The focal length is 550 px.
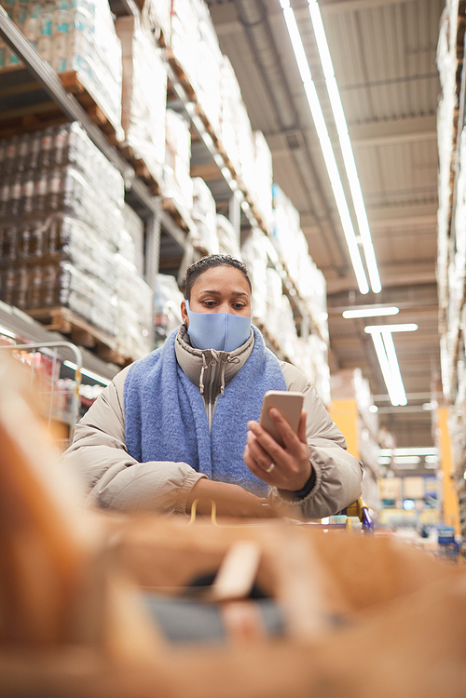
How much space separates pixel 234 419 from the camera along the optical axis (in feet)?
6.63

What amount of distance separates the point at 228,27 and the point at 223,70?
2.42m

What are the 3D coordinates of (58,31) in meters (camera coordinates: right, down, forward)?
(-0.98, -1.78, 3.09)

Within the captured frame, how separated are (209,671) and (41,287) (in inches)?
112

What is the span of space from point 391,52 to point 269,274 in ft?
13.0

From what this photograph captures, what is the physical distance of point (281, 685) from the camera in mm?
300

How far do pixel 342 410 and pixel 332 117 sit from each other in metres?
6.11

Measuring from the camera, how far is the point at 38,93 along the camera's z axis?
3.37 metres

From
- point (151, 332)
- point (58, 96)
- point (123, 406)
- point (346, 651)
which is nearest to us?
point (346, 651)

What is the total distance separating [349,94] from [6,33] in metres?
6.93

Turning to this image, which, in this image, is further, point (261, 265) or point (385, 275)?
point (385, 275)

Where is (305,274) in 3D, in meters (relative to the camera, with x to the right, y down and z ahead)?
(1.09, -1.13, 8.36)

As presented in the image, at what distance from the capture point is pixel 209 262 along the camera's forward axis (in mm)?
2266

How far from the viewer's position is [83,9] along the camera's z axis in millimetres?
3078

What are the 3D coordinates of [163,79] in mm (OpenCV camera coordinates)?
(-505, -1961, 4023)

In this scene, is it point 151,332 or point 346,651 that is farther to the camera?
point 151,332

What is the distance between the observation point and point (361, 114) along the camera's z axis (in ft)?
29.4

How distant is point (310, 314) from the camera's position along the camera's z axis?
8.57m

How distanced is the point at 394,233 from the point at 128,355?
33.7 ft

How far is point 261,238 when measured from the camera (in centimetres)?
624

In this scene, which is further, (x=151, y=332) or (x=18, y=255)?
(x=151, y=332)

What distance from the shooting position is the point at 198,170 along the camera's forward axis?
5395 mm

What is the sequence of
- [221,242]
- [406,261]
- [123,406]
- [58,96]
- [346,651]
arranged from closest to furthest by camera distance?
1. [346,651]
2. [123,406]
3. [58,96]
4. [221,242]
5. [406,261]
